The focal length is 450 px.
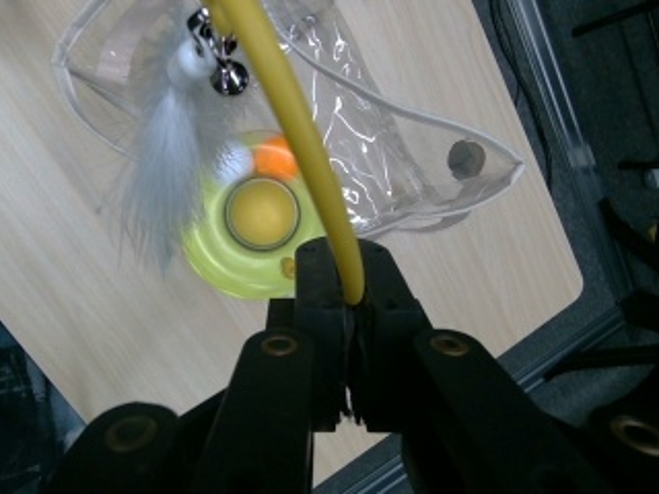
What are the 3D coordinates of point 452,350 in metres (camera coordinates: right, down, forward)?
(0.020, 0.017, 0.074)

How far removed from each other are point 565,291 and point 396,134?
0.32m

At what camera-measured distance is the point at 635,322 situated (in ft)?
4.74

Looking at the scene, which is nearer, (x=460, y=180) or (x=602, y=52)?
(x=460, y=180)

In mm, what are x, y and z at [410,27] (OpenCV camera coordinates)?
(88, -239, 492)

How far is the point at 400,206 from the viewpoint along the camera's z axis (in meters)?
0.52

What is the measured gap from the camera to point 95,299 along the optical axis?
43.7 cm

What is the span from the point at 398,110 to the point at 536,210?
13.71 inches

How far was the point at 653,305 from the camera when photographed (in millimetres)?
1394

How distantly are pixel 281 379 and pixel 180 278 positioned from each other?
1.386ft

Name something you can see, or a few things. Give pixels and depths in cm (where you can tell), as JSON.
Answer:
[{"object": "green disc", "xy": [250, 241]}, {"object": "small orange ball", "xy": [276, 159]}, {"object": "round snap", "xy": [466, 157], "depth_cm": 53.6}, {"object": "yellow wand", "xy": [297, 132]}, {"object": "bag", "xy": [379, 124], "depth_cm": 50.0}, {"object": "feather", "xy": [157, 155]}]

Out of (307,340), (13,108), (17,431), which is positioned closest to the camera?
(307,340)

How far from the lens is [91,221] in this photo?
0.42m

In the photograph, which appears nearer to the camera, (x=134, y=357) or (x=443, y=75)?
(x=134, y=357)

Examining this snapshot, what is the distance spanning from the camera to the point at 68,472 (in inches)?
1.92

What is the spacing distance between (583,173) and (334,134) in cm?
112.6

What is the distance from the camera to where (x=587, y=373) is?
149.4 centimetres

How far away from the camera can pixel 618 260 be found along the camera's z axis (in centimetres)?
143.4
